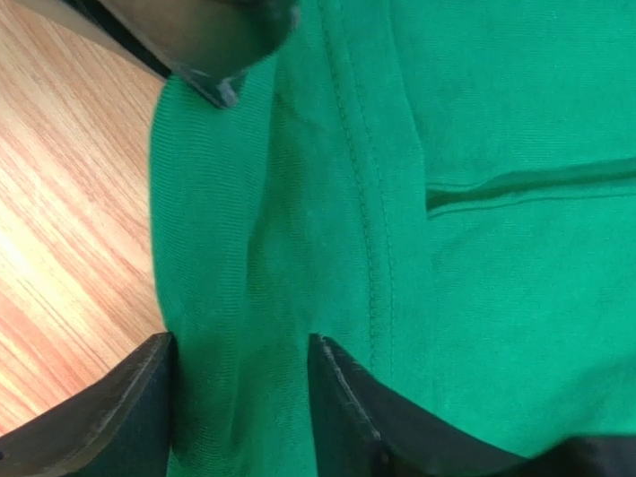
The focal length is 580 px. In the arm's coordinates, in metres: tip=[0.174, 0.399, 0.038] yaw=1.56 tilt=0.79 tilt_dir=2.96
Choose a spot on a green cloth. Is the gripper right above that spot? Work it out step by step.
Green cloth: pixel (499, 191)
Spot straight below the gripper: (233, 341)
Offset right in the image: about 0.082 m
Offset up in the image: about 0.042 m
Image right, in the arm's axes = (cos(yaw), sin(yaw)) = (cos(1.56), sin(1.56)) = (0.011, 1.000)
Image up, in the arm's axes = (-sin(yaw), cos(yaw)) = (-1.000, 0.011)
Move = offset right * image right + offset up * image up = 0.082 * (0.011, 1.000) + 0.042 * (-1.000, 0.011) = (-0.041, 0.082) m
Goal = tip + move = (0.174, 0.399) + (-0.041, 0.082) = (0.133, 0.481) m
Length of the move = sqrt((-0.041)^2 + 0.082^2) = 0.092 m
Lined up (within 0.02 m)? 0.092 >= 0.02, so no
